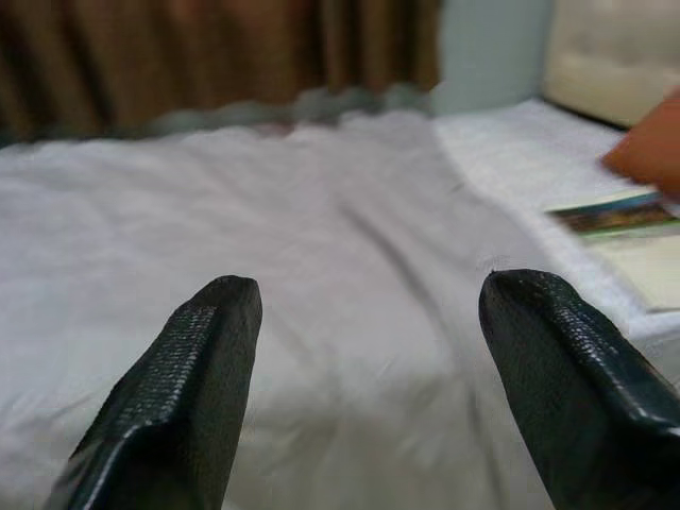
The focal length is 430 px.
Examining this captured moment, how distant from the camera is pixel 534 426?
7.5 centimetres

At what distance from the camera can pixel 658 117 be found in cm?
82.8

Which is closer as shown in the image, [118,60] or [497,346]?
[497,346]

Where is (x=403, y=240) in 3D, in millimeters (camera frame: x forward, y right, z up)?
(682, 95, 21)

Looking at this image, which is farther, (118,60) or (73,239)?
(118,60)

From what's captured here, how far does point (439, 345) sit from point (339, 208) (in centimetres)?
39.3

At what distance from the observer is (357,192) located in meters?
0.864

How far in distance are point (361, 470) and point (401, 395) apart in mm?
97

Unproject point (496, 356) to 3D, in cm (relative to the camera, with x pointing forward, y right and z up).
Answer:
(9.4, 3.3, -2.2)

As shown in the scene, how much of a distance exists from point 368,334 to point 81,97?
101.3 centimetres

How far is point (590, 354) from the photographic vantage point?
0.209ft

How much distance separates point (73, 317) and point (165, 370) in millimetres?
635

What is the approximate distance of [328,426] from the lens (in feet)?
1.557

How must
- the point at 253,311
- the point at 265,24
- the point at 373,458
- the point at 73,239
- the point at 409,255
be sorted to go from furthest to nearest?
the point at 265,24 → the point at 73,239 → the point at 409,255 → the point at 373,458 → the point at 253,311

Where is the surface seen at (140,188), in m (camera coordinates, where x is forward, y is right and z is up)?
(0.934, -0.440, 0.142)

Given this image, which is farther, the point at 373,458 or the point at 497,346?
the point at 373,458

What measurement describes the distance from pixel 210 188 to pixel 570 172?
0.765 metres

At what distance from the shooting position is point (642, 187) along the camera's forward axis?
82.0 cm

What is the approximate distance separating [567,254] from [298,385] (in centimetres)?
46.3

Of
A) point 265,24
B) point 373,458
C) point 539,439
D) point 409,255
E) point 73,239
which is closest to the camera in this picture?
point 539,439

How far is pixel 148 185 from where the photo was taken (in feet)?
3.106

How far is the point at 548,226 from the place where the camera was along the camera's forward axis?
2.428 ft

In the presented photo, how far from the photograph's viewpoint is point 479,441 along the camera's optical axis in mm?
519
